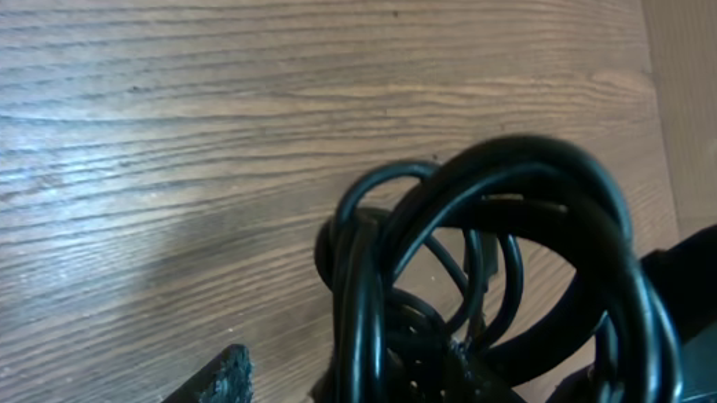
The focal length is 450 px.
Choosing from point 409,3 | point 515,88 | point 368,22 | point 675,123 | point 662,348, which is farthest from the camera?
point 675,123

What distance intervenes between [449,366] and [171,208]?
16.4cm

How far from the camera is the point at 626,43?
0.652 m

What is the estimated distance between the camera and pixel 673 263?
0.442ft

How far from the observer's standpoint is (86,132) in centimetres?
18.9

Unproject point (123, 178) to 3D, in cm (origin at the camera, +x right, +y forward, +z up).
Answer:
(-10.4, 19.7, 1.0)

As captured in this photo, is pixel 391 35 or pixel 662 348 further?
pixel 391 35

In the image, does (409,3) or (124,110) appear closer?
(124,110)

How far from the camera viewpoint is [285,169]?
25.3cm

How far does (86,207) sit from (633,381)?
19.9 cm

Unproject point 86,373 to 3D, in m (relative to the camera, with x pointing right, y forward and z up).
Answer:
(-0.112, 0.180, -0.071)

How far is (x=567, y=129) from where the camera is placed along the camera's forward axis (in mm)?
498

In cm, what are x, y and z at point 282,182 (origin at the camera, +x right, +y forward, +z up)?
(-4.2, 25.1, 1.1)

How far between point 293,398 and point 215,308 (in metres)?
0.070

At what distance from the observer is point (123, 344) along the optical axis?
0.191 m

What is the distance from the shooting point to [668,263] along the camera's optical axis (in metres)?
0.136

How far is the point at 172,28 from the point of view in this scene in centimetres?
21.9

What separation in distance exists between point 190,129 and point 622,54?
64.6cm

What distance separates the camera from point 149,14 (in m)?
0.212

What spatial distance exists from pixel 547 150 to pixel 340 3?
0.237 metres

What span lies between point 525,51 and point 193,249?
381 millimetres

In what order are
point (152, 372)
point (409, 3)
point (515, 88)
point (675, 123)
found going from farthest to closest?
point (675, 123) → point (515, 88) → point (409, 3) → point (152, 372)
